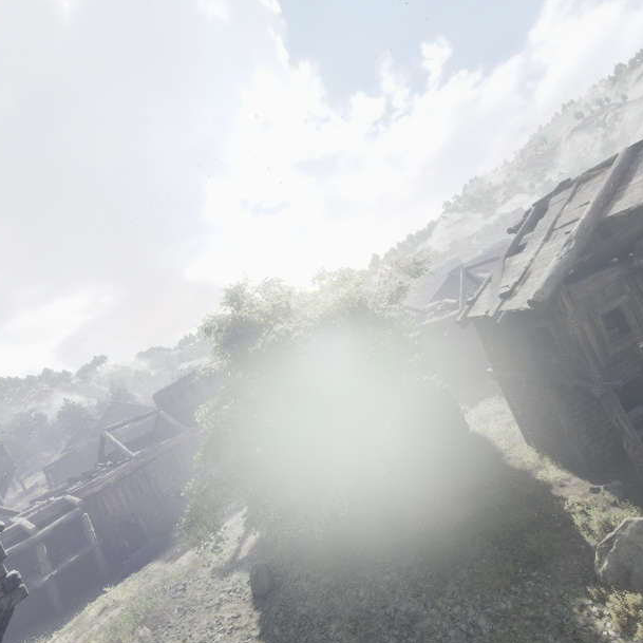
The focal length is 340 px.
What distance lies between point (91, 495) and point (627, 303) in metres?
30.7

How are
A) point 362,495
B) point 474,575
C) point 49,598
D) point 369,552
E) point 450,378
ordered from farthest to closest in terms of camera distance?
point 450,378 → point 49,598 → point 362,495 → point 369,552 → point 474,575

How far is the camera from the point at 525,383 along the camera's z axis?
12943 millimetres

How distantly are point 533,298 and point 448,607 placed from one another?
29.7 ft

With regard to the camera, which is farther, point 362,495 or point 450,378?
point 450,378

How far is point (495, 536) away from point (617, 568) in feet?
11.5

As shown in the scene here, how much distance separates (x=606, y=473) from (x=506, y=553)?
4822 mm

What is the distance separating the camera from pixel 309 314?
10.4 m

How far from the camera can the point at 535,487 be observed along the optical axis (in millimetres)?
12273

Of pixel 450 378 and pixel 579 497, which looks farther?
pixel 450 378

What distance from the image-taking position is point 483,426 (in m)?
19.7

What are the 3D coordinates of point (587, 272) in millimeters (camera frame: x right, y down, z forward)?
(9168, -1661, 11544)

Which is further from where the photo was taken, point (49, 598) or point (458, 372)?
point (458, 372)

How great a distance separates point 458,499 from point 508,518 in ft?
7.35

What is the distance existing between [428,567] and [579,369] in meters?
7.98

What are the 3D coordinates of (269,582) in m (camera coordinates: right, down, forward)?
(-1.98, 10.03, 13.07)

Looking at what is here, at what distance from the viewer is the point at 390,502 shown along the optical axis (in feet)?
44.8

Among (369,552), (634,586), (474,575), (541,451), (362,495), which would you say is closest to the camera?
(634,586)

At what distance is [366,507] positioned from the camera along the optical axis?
16.0 meters

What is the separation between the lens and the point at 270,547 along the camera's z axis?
52.7ft

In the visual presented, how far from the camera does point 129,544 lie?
25598 mm

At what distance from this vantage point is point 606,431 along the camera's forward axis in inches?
477

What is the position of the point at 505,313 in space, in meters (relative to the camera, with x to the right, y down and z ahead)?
(6.40, -0.28, 11.69)
